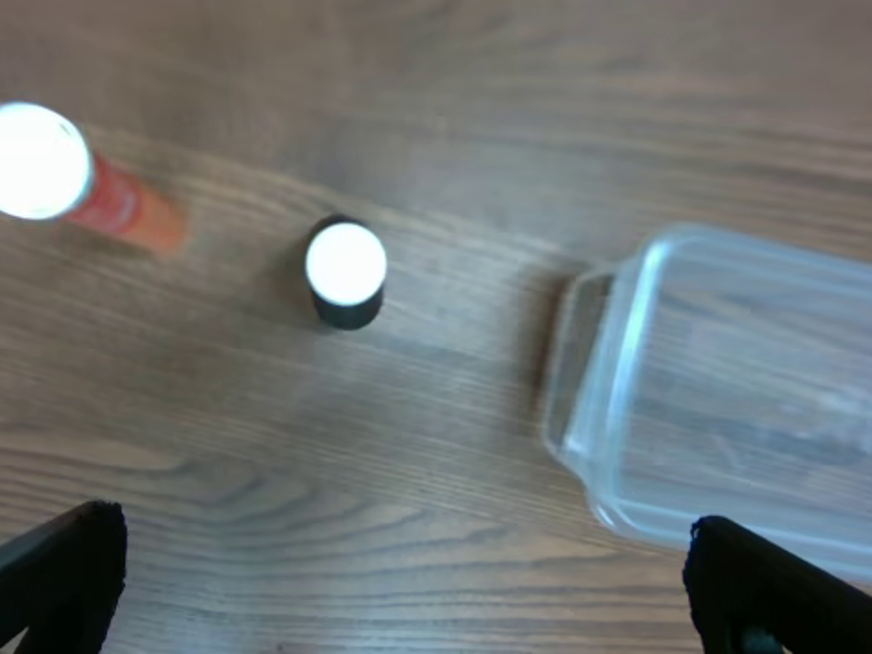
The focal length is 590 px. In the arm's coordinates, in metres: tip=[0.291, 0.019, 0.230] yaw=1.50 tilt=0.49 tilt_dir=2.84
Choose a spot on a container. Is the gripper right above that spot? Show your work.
Container: pixel (762, 398)
Going straight down, the gripper lands at: (352, 398)
Offset right in the picture ≈ 0.244 m
Offset up in the picture ≈ -0.002 m
Picture right, in the arm's axes = (cos(yaw), sin(yaw)) = (cos(1.50), sin(1.50)) = (0.071, 0.997)
Picture up, in the arm's axes = (-sin(yaw), cos(yaw)) = (-0.997, 0.071)
Move = offset right · picture right + offset up · picture up = 0.244 · (0.071, 0.997) + (-0.002) · (-0.997, 0.071) = (0.019, 0.243) m
Target = tip + move = (0.291, 0.019) + (0.019, 0.243) = (0.310, 0.262) m
Length of the move = √(0.019² + 0.243²) = 0.244 m
Lined up (within 0.02 m)? 0.244 ≥ 0.02, so no
